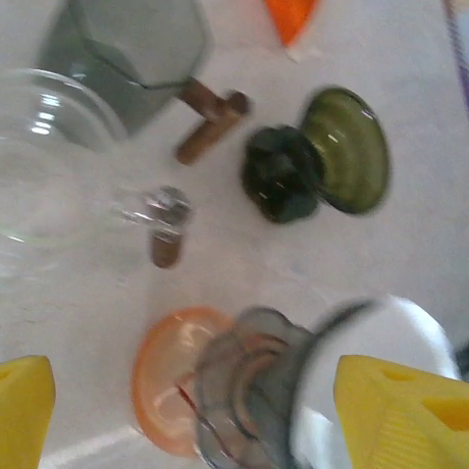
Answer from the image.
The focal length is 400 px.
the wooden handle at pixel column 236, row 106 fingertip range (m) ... 0.191
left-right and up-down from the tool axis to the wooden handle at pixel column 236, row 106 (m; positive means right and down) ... (0.028, -0.030)
